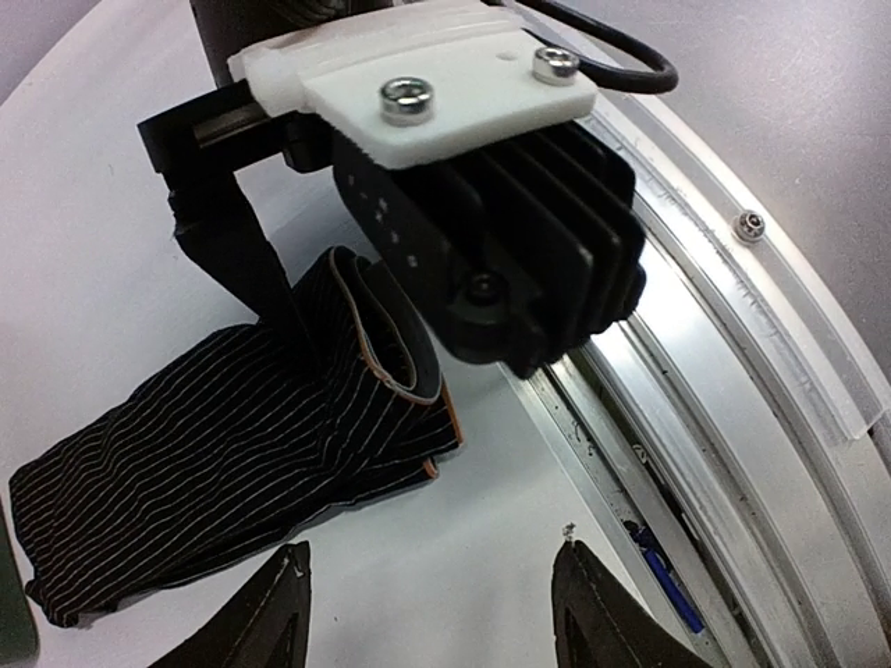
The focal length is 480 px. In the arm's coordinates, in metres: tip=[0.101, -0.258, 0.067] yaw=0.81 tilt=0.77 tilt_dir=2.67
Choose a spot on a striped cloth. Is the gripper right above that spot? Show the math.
Striped cloth: at (252, 437)
Spot straight below the gripper: (482, 529)
Error right in the picture ~ -0.086 m
Error up in the picture ~ 0.032 m
Picture right, in the arm's axes = (cos(yaw), sin(yaw)) = (cos(0.81), sin(0.81)) = (0.689, 0.724)
Picture up, in the arm's axes = (-sin(yaw), cos(yaw)) = (-0.724, 0.689)
Move = error right * picture right + error up * picture up = -0.086 * (0.689, 0.724) + 0.032 * (-0.724, 0.689) = (-0.082, -0.040) m
Target = tip + move = (0.101, -0.258) + (-0.082, -0.040) = (0.019, -0.298) m
Distance to move = sqrt((-0.082)**2 + (-0.040)**2) = 0.091 m
Lined up (within 0.02 m)? 0.091 >= 0.02, so no
